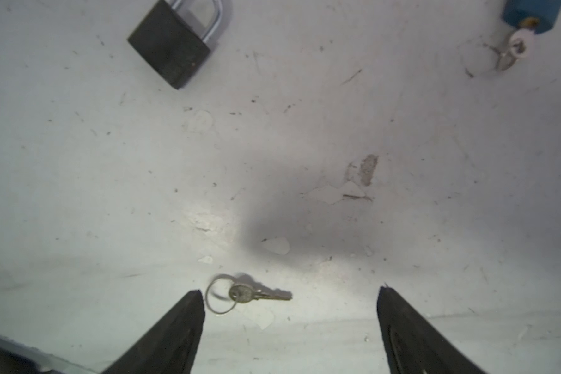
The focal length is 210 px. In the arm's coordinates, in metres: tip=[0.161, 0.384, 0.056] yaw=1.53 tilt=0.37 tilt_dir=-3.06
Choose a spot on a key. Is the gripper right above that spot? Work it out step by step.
Key: pixel (242, 292)
Going straight down, the gripper lands at: (289, 256)
Error right in the image ≈ -0.030 m
Error up in the image ≈ -0.023 m
Image right, in the arm's axes = (cos(yaw), sin(yaw)) = (cos(1.53), sin(1.53)) = (0.041, 0.999)
Image up, in the arm's axes = (-sin(yaw), cos(yaw)) = (-0.999, 0.041)
Move = error right · image right + error up · image up = -0.030 · (0.041, 0.999) + (-0.023) · (-0.999, 0.041) = (0.022, -0.031) m
Target = tip + move = (0.161, 0.384) + (0.022, -0.031) = (0.183, 0.353) m
Length of the move = √(0.022² + (-0.031)²) = 0.038 m
Lined up (within 0.02 m)? 0.038 ≥ 0.02, so no
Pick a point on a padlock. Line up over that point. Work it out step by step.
Padlock: pixel (175, 52)
Going straight down, the gripper lands at: (289, 256)
Error right in the image ≈ -0.059 m
Error up in the image ≈ 0.110 m
Image right, in the arm's axes = (cos(yaw), sin(yaw)) = (cos(1.53), sin(1.53)) = (0.041, 0.999)
Image up, in the arm's axes = (-sin(yaw), cos(yaw)) = (-0.999, 0.041)
Move = error right · image right + error up · image up = -0.059 · (0.041, 0.999) + 0.110 · (-0.999, 0.041) = (-0.112, -0.054) m
Target = tip + move = (0.161, 0.384) + (-0.112, -0.054) = (0.049, 0.330) m
Length of the move = √((-0.112)² + (-0.054)²) = 0.124 m
Lined up to begin with (within 0.02 m)? 0.124 ≥ 0.02, so no
